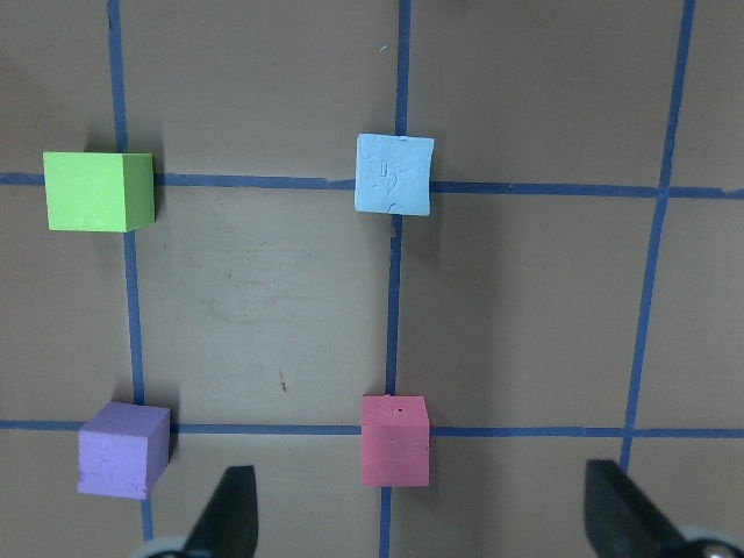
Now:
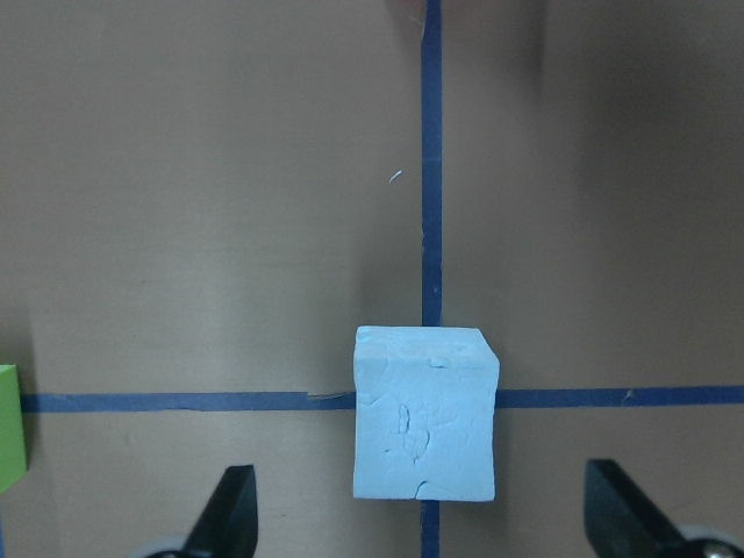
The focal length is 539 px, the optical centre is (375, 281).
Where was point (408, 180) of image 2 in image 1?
[390, 52]
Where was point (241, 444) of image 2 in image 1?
[286, 209]
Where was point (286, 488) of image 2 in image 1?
[311, 238]
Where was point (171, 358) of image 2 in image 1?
[247, 154]
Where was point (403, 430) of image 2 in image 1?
[383, 174]
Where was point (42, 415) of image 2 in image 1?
[166, 187]
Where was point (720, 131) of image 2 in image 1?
[565, 33]
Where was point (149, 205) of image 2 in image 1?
[239, 59]
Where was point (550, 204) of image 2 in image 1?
[470, 70]
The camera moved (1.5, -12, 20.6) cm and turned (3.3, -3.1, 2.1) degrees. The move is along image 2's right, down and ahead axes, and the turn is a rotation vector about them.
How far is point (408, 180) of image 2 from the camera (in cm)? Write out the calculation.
Same point in image 1: (390, 52)
Lens distortion: small
With the camera's turn undone = (390, 52) rotated by (-3.3, 3.1, -2.1) degrees = (411, 86)
Shift in y = 86 - 180 = -94 px
Pixels from centre = 86 - 281 = -195 px
Depth = (focal length × move down - pixels from centre × move ahead) / shift = (539 × (-12) - (-195) × 20.6) / (-94) = (-6468 - (-4017)) / (-94) = -2451 / (-94) = 26.1 cm
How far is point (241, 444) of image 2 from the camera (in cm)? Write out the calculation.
Same point in image 1: (286, 209)
Lens distortion: small
With the camera's turn undone = (286, 209) rotated by (-3.3, 3.1, -2.1) degrees = (314, 244)
Shift in y = 244 - 444 = -200 px
Pixels from centre = 244 - 281 = -37 px
Depth = (focal length × move down - pixels from centre × move ahead) / shift = (539 × (-12) - (-37) × 20.6) / (-200) = (-6468 - (-762.2)) / (-200) = -5705.8 / (-200) = 28.5 cm
